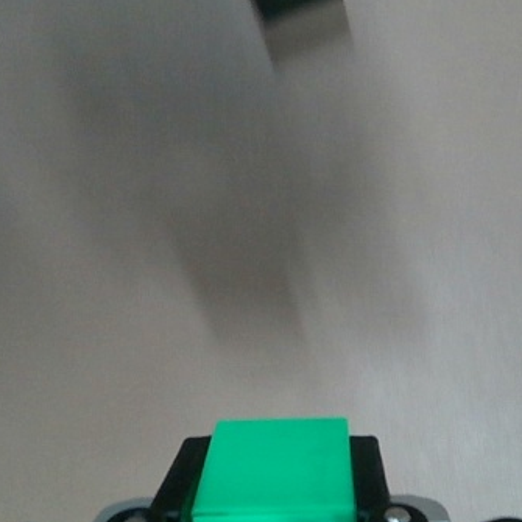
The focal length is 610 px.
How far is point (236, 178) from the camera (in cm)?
25.1
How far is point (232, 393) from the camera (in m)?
0.254
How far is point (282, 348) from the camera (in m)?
0.252
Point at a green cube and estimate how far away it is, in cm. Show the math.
Position in the image: (273, 511)
Endpoints: (193, 519), (356, 519)
Size in pixels = 356 - 193 = 163 px
Physical size ≈ 3.3 cm
Depth = focal length * physical size / size in pixels = 610 * 3.3 / 163 = 12.3 cm
